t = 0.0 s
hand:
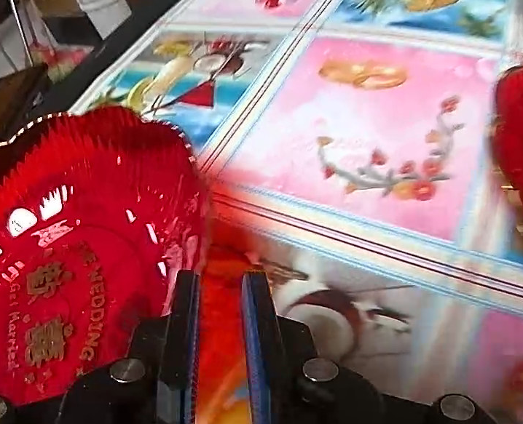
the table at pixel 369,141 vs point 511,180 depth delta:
6.4 centimeters
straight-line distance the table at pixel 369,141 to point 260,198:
6.1 centimeters
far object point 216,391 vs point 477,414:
point 216,391
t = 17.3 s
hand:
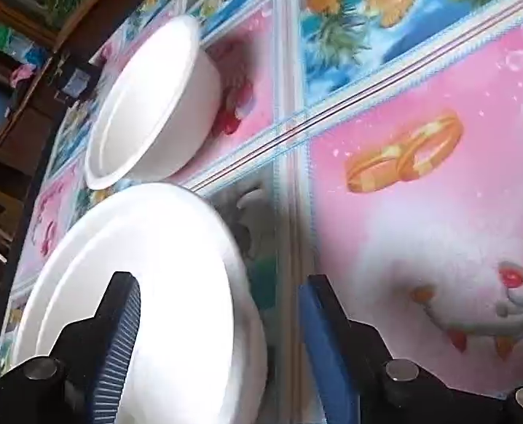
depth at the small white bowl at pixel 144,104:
32.6 centimeters
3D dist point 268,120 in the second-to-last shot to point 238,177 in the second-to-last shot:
4.1 centimeters
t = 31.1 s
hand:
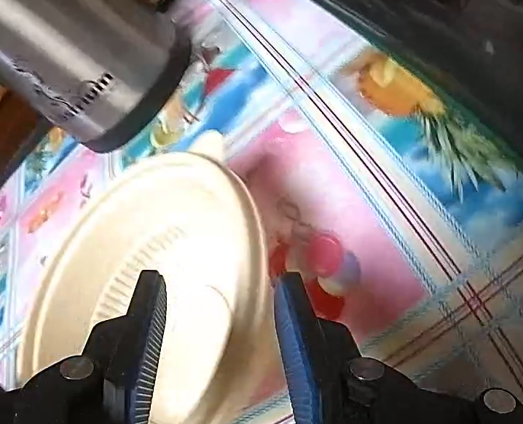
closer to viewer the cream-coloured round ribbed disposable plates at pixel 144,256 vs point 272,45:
the cream-coloured round ribbed disposable plates at pixel 144,256
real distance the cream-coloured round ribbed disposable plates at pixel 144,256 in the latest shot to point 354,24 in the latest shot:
16.5 centimeters
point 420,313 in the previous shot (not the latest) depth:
13.7 centimeters
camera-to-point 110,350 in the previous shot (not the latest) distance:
8.9 centimeters
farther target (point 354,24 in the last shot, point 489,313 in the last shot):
point 354,24 in the last shot
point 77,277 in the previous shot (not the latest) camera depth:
20.7 centimeters
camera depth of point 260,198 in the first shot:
21.2 centimeters
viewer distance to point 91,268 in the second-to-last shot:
20.5 centimeters
